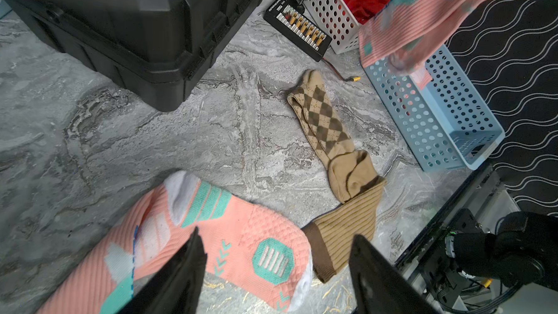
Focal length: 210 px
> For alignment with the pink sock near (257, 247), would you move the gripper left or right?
left
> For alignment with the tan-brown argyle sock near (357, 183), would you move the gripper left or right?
right
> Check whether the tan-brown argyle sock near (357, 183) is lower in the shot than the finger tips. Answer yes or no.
no
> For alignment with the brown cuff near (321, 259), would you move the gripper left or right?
right
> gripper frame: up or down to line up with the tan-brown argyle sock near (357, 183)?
down
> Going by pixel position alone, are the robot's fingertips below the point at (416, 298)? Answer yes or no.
no
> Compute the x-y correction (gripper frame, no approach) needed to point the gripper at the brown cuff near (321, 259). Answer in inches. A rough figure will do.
2 inches to the right; 8 inches down
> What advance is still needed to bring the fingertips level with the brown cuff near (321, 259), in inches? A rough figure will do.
5 inches
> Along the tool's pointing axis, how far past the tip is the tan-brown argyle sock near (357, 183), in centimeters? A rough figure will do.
21 centimeters
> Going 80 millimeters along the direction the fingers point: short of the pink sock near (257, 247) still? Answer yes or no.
yes
